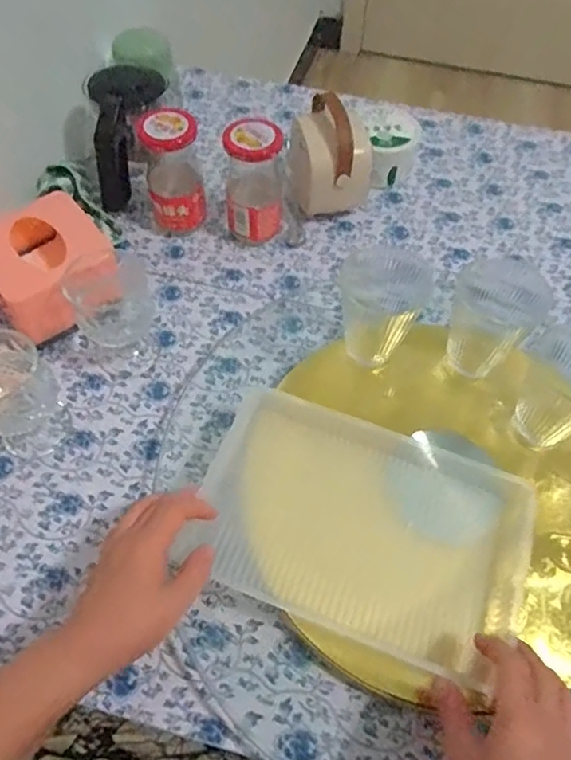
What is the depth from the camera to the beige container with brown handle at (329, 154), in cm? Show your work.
Edge pixels: (329, 91), (329, 215)
True size across the view ≈ 13.6 cm
Apparent size = 215 - 91 = 124 px
Focal length ≈ 580 px
Distance = focal length × true size / apparent size = 580 × 13.6 / 124 = 63.6 cm
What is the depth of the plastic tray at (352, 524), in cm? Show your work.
Edge pixels: (208, 468), (521, 600)
True size across the view ≈ 26.0 cm
Apparent size = √((521 - 208)² + (600 - 468)²) = 340 px
Distance = focal length × true size / apparent size = 580 × 26.0 / 340 = 44.4 cm
